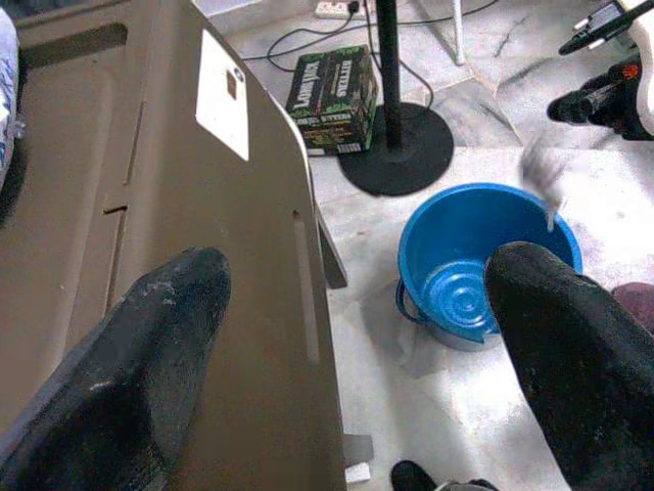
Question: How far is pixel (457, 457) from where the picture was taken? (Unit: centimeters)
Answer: The depth is 73.0 centimeters.

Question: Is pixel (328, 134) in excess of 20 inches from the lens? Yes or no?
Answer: yes

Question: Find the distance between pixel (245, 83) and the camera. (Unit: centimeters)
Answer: Depth: 33.6 centimeters.

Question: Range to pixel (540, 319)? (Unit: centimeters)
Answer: I'd estimate 7.7 centimeters.

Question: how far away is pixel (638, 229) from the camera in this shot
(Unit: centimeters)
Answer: Its depth is about 84.6 centimeters.

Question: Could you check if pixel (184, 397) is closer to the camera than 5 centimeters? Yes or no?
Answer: no

